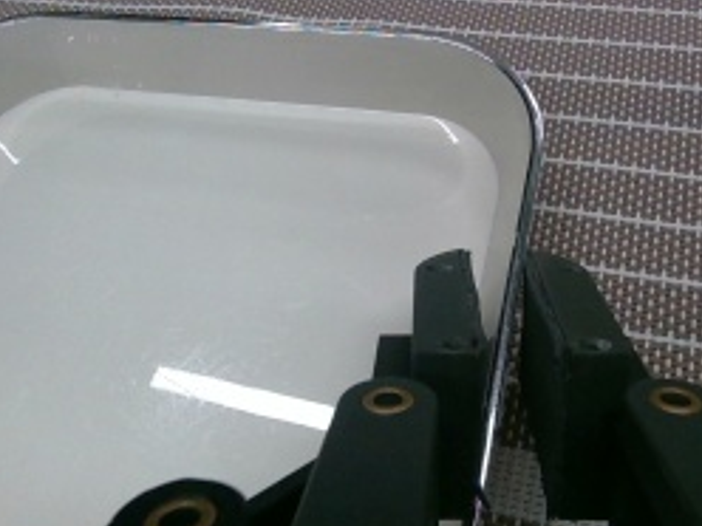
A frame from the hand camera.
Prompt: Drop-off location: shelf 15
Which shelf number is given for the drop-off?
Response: The drop-off is shelf 15.

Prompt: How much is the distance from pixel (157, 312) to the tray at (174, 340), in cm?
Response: 0.8 centimeters

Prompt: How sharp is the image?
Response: Slightly soft and grainy.

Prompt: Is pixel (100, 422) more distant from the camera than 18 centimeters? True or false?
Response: false

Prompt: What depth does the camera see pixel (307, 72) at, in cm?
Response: 14.2 centimeters

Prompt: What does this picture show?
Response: Dark gripper jaws straddle the rim of a shiny white tray that rests on a woven brown and white surface.

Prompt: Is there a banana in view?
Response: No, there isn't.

